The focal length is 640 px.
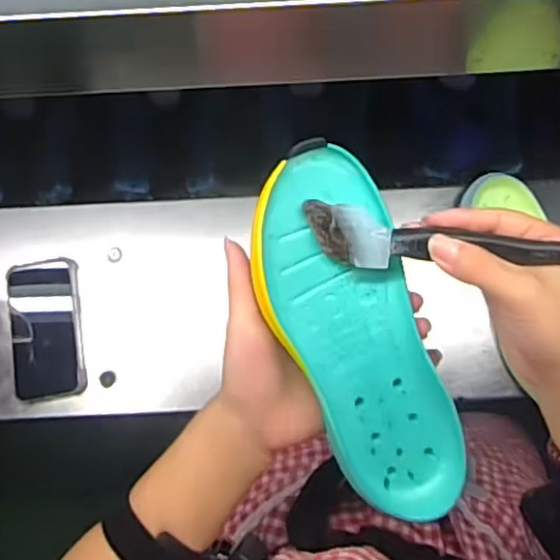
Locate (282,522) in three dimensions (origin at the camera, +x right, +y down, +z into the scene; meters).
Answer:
(0.003, 0.175, 0.502)

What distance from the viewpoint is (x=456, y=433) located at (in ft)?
1.277

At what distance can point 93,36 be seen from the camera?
2.493ft

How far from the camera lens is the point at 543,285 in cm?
33.0

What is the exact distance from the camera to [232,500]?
40.8cm

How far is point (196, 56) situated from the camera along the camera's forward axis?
803mm

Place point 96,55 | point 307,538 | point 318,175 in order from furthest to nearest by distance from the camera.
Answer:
point 96,55 > point 307,538 > point 318,175

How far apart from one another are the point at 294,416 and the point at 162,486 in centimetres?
8.6

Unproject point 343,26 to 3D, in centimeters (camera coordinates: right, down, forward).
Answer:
(8.2, -32.6, 78.7)

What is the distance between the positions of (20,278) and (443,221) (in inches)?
21.83

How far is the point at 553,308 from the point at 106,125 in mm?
651

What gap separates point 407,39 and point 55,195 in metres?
0.495

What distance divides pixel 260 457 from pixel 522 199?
44.9 cm

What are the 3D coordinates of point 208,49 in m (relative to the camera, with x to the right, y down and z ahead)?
(-0.093, -0.298, 0.802)

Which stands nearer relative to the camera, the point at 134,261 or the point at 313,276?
the point at 313,276

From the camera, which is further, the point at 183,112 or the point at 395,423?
the point at 183,112

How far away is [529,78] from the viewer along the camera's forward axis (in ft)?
2.541

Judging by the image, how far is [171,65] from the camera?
801 mm

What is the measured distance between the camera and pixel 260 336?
0.381 m

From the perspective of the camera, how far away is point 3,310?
0.766 metres

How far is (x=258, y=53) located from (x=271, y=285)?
52.8cm

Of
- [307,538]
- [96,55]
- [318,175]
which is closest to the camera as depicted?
[318,175]

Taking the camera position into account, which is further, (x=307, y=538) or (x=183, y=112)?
(x=183, y=112)
